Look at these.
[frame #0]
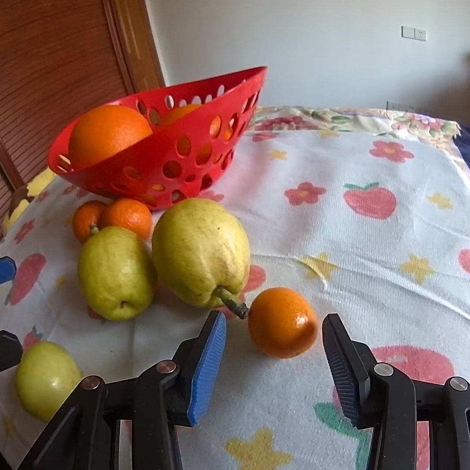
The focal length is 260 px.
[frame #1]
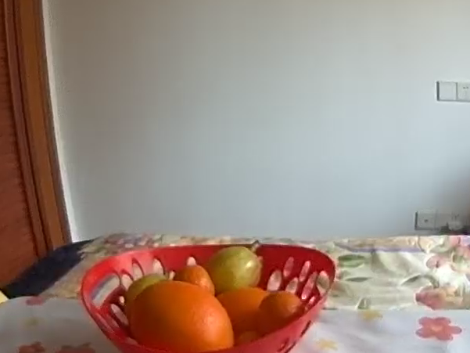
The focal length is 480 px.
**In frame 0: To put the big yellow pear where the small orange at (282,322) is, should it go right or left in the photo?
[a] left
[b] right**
b

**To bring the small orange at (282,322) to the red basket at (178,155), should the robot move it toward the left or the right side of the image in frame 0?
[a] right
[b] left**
b

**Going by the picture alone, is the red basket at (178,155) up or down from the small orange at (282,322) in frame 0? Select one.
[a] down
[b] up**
b

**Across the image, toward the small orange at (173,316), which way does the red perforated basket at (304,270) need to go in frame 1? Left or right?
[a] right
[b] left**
b

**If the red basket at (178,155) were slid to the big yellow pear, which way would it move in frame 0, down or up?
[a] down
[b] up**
a

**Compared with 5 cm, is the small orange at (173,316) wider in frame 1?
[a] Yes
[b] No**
a

